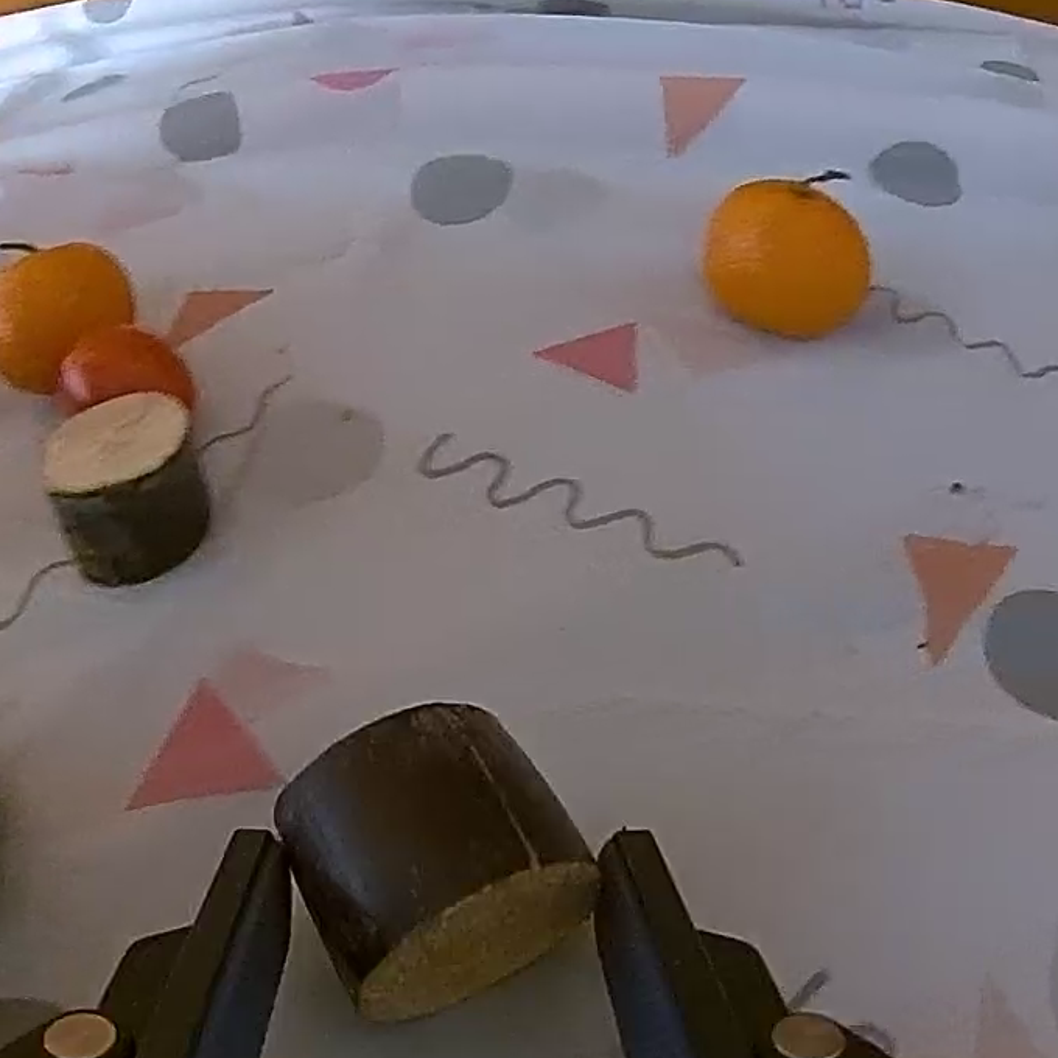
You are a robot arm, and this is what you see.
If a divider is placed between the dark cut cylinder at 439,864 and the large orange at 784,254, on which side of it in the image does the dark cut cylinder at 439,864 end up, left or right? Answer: Left
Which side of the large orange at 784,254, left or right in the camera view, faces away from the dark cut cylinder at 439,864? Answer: Right
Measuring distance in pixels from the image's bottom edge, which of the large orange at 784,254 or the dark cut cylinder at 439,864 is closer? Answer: The dark cut cylinder
